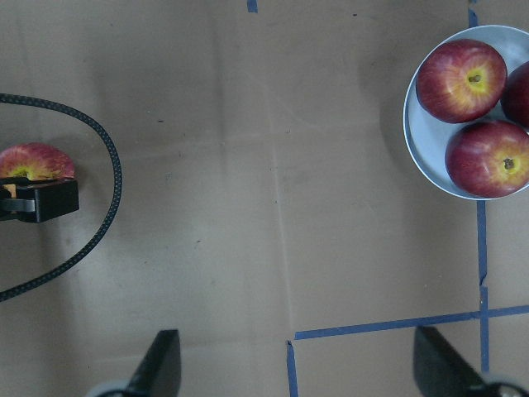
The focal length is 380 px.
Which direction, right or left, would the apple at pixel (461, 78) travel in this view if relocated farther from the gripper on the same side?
Right.
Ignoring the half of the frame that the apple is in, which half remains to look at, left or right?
Left.
